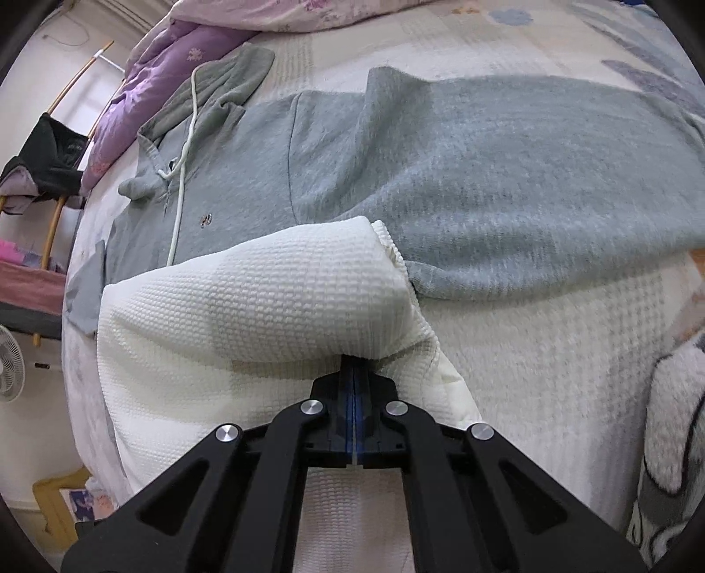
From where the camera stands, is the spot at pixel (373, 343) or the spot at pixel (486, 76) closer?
the spot at pixel (373, 343)
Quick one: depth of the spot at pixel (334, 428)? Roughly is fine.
0.08 m
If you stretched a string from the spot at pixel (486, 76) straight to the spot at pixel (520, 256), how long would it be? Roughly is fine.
0.17 m
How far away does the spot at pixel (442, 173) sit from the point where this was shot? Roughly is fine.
0.16 m
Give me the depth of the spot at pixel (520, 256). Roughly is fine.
0.13 m
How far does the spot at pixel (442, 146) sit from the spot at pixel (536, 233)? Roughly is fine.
0.09 m
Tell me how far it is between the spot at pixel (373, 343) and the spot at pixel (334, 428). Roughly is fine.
0.04 m
